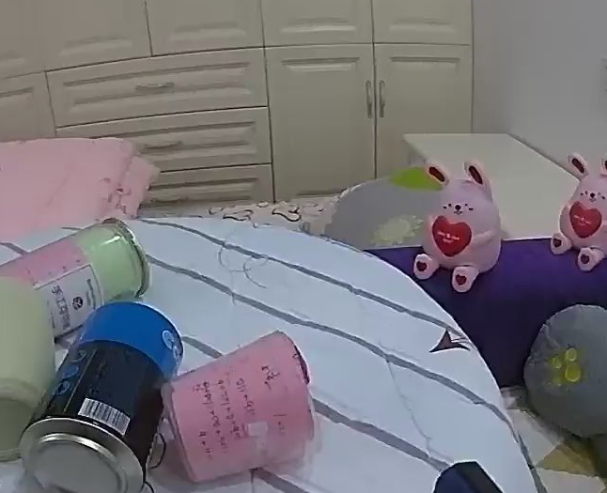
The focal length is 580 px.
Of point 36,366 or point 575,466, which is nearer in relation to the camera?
point 36,366

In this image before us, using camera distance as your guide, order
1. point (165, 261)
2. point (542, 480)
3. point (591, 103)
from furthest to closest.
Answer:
point (591, 103), point (542, 480), point (165, 261)

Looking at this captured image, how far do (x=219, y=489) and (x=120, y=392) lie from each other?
72mm

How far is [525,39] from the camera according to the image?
1687 millimetres

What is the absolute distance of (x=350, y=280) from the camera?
1.563 ft

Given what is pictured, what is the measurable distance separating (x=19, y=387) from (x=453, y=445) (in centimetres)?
24.2

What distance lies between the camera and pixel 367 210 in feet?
4.560

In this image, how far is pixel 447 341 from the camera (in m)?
0.400

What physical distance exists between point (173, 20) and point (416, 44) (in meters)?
0.887

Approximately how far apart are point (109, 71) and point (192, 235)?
1.631 m

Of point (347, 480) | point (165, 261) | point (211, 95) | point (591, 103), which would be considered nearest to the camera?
point (347, 480)

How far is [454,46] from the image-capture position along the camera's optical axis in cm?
208.0

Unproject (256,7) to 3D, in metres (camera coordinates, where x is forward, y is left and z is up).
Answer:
(1.938, 0.138, 0.847)

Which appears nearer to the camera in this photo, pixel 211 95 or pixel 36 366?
pixel 36 366

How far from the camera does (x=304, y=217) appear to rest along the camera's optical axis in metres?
1.669

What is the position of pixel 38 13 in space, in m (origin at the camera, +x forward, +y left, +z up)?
(1.819, 0.910, 0.869)

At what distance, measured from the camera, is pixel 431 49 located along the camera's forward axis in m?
2.075

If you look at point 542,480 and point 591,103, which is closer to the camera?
point 542,480

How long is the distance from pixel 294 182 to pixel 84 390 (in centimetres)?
198.4

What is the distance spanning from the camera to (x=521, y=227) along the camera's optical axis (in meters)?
1.196

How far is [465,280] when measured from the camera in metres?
0.750

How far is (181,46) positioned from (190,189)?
1.784 feet

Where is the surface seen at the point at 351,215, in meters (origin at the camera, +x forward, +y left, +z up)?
(1.406, -0.118, 0.075)
